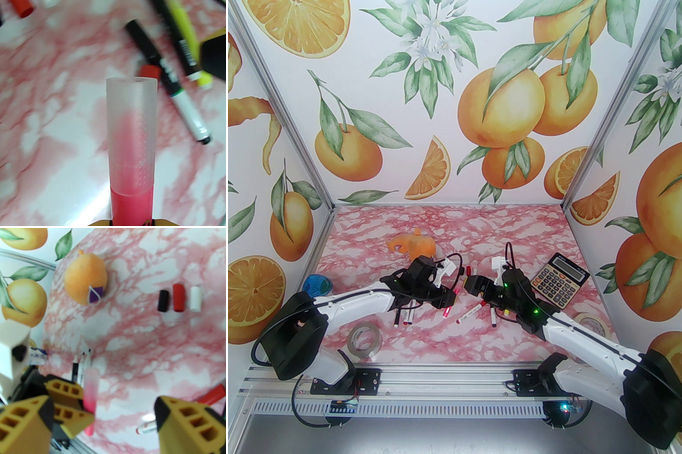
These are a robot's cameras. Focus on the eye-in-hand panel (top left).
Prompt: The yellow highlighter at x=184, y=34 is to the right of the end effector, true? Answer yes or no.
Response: Yes

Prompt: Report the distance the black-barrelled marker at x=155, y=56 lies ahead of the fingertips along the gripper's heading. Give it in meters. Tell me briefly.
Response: Roughly 0.151 m.

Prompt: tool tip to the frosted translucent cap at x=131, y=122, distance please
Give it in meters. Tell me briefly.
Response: The fingertips are 0.050 m from the frosted translucent cap at x=131, y=122.

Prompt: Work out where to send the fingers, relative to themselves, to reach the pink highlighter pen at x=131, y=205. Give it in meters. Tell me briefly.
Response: 0.005 m to the right, 0.023 m up and 0.010 m back, relative to the hand.

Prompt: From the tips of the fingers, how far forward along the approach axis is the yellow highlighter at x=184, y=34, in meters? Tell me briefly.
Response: Estimated 0.198 m.

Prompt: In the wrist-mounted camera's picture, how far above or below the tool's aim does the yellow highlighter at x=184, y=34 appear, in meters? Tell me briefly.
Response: Approximately 0.046 m up.

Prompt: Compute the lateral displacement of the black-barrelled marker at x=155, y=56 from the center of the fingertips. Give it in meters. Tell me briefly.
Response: Should be 0.034 m to the right.

